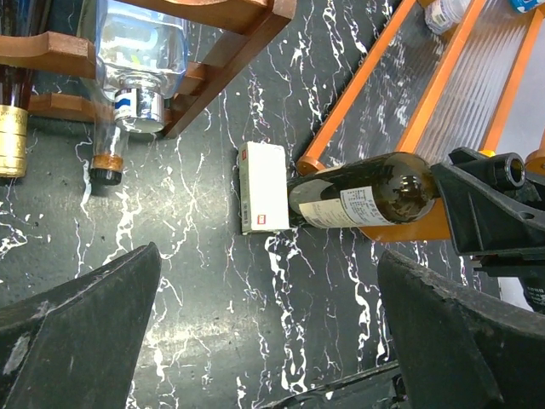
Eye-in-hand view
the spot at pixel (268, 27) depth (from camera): 23.5 cm.
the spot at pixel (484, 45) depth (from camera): 54.5 cm.
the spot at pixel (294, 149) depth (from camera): 54.0 cm.
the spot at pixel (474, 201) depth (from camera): 29.0 cm.
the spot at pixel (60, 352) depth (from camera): 7.9 cm.
